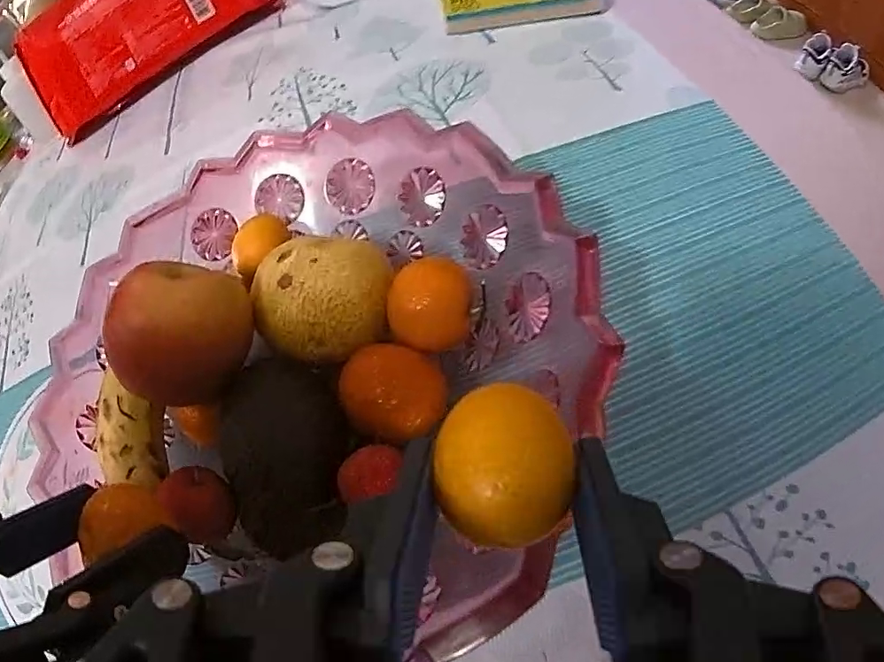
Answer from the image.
Work out whether the pink scalloped plate at pixel (591,270) or the smooth orange at pixel (504,465) is the more distant one. the pink scalloped plate
how wide the smooth orange at pixel (504,465) is, in cm? 2.9 centimetres
Report the depth value at the red apple at pixel (179,332). (Unit: cm) 17.8 centimetres
